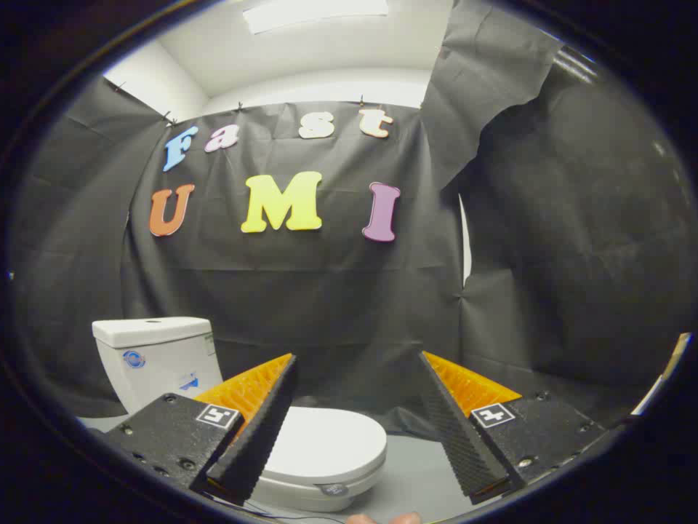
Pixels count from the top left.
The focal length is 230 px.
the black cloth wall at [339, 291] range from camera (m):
1.09
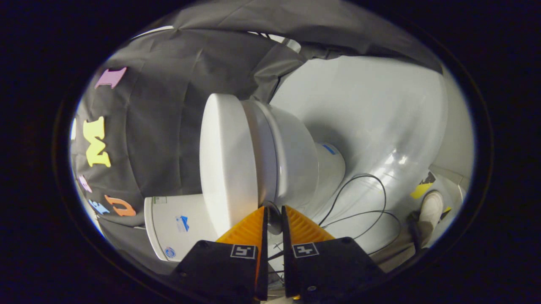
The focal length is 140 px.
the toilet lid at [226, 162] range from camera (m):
0.13
